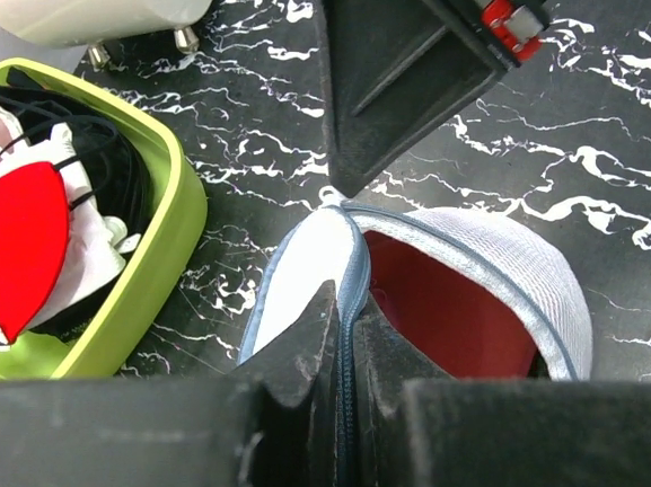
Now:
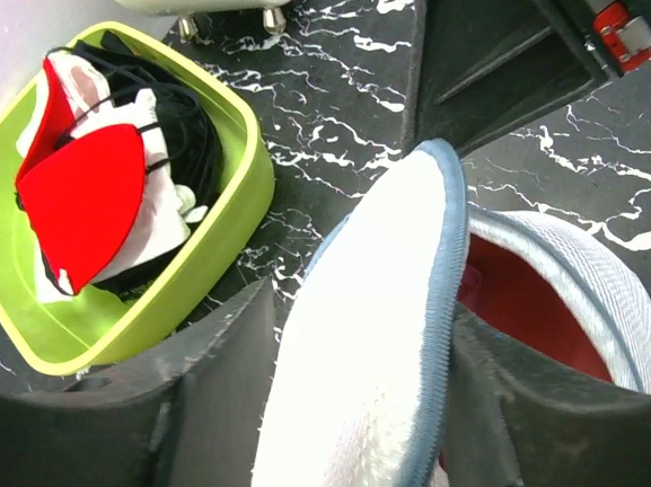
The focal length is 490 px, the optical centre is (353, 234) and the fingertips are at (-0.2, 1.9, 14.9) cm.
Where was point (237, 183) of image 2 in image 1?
[166, 208]
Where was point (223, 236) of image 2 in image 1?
[161, 261]
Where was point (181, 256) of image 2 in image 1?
[118, 288]
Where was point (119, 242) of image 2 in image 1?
[50, 284]
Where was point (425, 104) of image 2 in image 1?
[342, 116]
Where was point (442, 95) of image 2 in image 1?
[357, 105]
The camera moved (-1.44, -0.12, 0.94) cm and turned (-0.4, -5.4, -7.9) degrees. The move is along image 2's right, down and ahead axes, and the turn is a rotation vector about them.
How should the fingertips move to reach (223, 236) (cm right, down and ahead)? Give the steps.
Same point in image 1: (161, 261)
Lens distortion: small, but there's too little parallax to triangulate reliably
Estimated depth ~ 39.7 cm
Right of the camera = (x - centre x) * depth / focal length = (223 - 353) * 39.7 / 490 = -10.5 cm
Down from the camera = (y - centre y) * depth / focal length = (236 - 234) * 39.7 / 490 = 0.2 cm
From the fingertips = (right, down, depth) - fingertips = (-10.5, 0.2, 39.7) - (-0.2, 1.9, 14.9) = (-10.3, -1.7, 24.8) cm
Between the fingers? no
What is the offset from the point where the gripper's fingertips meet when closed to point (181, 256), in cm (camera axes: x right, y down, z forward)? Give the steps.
Same point in image 1: (118, 288)
Lens distortion: small, but there's too little parallax to triangulate reliably
Estimated depth ~ 36.6 cm
Right of the camera = (x - centre x) * depth / focal length = (181 - 353) * 36.6 / 490 = -12.8 cm
Down from the camera = (y - centre y) * depth / focal length = (256 - 234) * 36.6 / 490 = 1.6 cm
From the fingertips = (right, down, depth) - fingertips = (-12.8, 1.6, 36.6) - (-0.2, 1.9, 14.9) = (-12.6, -0.3, 21.7) cm
Between the fingers? no
